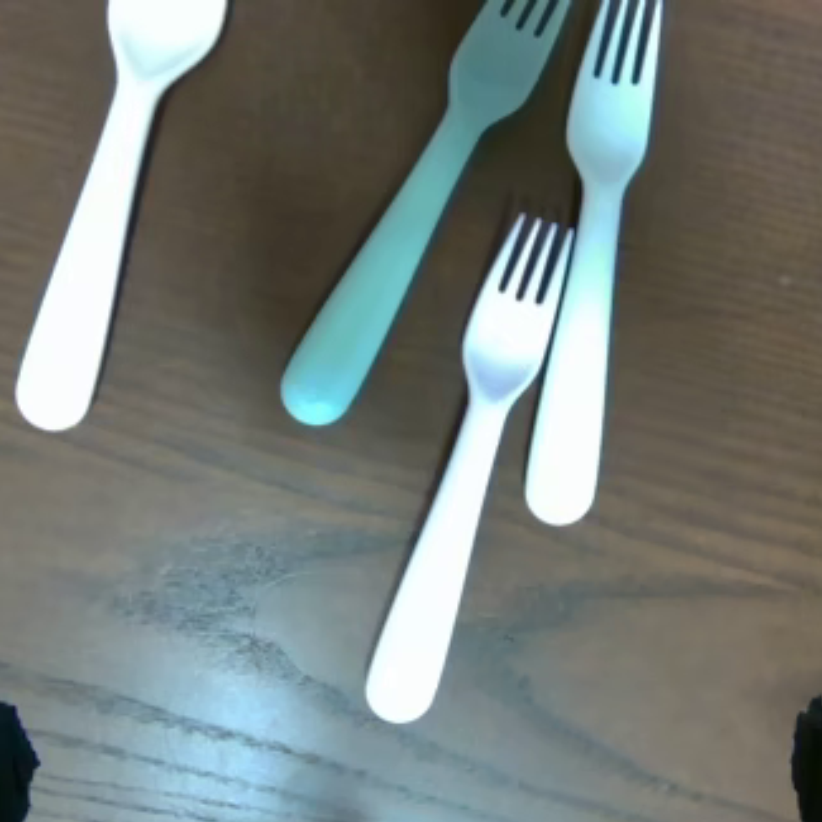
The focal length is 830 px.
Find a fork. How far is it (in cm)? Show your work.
Position in the image: (512, 319)
Endpoints: (385, 717), (543, 223)
Span in the image = √((543 - 385)² + (717 - 223)²) = 519 px
Real span ≈ 16.3 cm
Depth = focal length · real span / span in the image = 830 · 16.3 / 519 = 26.1 cm
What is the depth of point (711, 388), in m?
0.264
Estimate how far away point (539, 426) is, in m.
0.257
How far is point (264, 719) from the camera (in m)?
0.261
